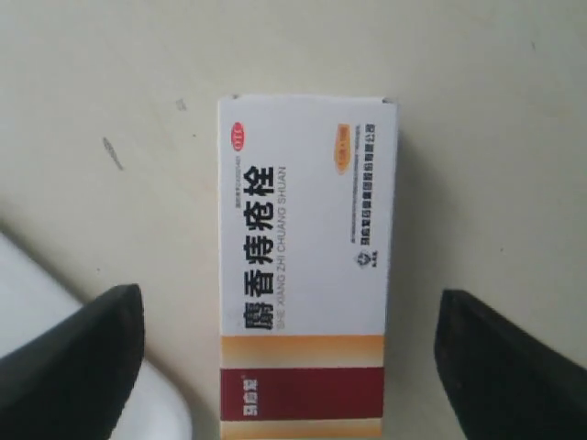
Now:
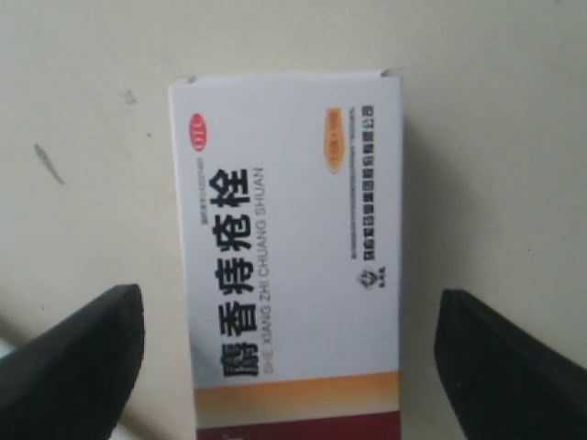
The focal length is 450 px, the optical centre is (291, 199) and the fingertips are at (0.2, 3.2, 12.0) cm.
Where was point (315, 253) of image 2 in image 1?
[322, 236]
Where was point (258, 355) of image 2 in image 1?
[273, 313]
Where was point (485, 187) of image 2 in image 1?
[466, 194]
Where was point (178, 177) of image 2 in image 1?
[220, 170]
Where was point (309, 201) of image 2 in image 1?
[320, 195]
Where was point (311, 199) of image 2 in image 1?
[322, 194]
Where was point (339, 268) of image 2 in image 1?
[341, 249]
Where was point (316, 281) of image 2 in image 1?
[322, 258]
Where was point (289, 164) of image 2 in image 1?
[306, 165]
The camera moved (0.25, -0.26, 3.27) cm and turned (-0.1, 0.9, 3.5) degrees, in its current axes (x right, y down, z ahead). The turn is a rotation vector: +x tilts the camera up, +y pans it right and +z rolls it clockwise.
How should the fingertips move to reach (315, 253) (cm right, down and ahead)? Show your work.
Match in image 1: (322, 236)
Lens distortion: small
With the camera's turn undone = (322, 236) rotated by (0.1, -0.9, -3.5) degrees = (317, 233)
Parallax in y = 233 − 253 = -20 px
Pixels from centre = 233 − 199 = 34 px
Depth = (focal length × move down − pixels from centre × move ahead) ÷ parallax = (450 × (-0.26) − 34 × 3.27) ÷ (-20) = (-117 − 111.18) ÷ (-20) = -228.18 ÷ (-20) = 11.4 cm
Right of the camera = (x − centre x) × depth ÷ focal length = (315 − 291) × 11.4 ÷ 450 = 0.6 cm
Down from the camera = (y − centre y) × depth ÷ focal length = (253 − 199) × 11.4 ÷ 450 = 1.4 cm
Offset = (right, down, depth) − fingertips = (0.6, 1.4, 11.4) − (0.2, 3.2, 12.0) = (0.4, -1.8, -0.6) cm
Between the fingers? no
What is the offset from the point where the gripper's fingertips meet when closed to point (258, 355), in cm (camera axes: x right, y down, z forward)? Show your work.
Match in image 1: (273, 313)
Lens distortion: small
With the camera's turn undone = (273, 313) rotated by (0.1, -0.9, -3.5) degrees = (273, 313)
Parallax in y = 313 − 355 = -42 px
Pixels from centre = 313 − 199 = 114 px
Depth = (focal length × move down − pixels from centre × move ahead) ÷ parallax = (450 × (-0.26) − 114 × 3.27) ÷ (-42) = (-117 − 372.78) ÷ (-42) = -489.78 ÷ (-42) = 11.7 cm
Right of the camera = (x − centre x) × depth ÷ focal length = (258 − 291) × 11.7 ÷ 450 = -0.9 cm
Down from the camera = (y − centre y) × depth ÷ focal length = (355 − 199) × 11.7 ÷ 450 = 4.1 cm
Offset = (right, down, depth) − fingertips = (-0.9, 4.1, 11.7) − (0.2, 3.2, 12.0) = (-1.1, 0.9, -0.3) cm
Between the fingers? yes
